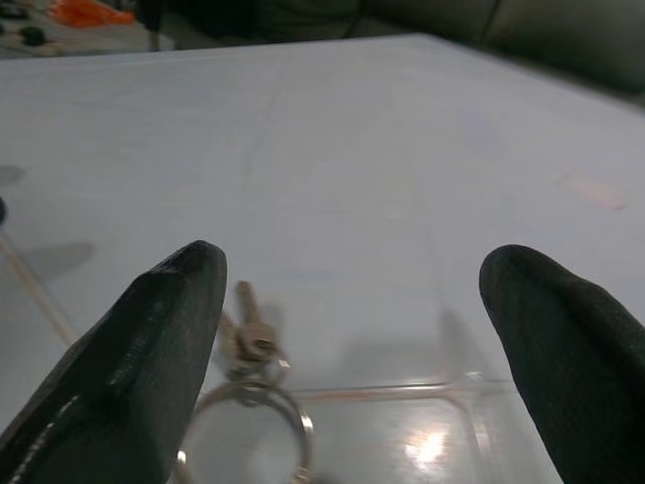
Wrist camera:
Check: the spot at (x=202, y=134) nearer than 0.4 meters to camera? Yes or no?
yes

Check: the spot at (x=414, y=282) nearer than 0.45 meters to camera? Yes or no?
yes

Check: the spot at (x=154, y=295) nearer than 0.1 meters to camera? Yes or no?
yes

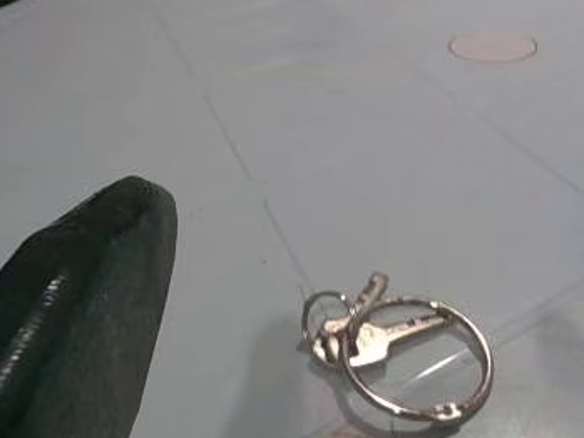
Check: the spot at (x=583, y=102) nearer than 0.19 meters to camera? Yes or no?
no

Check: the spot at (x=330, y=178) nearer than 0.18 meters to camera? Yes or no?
no

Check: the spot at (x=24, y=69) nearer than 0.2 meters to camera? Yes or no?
no

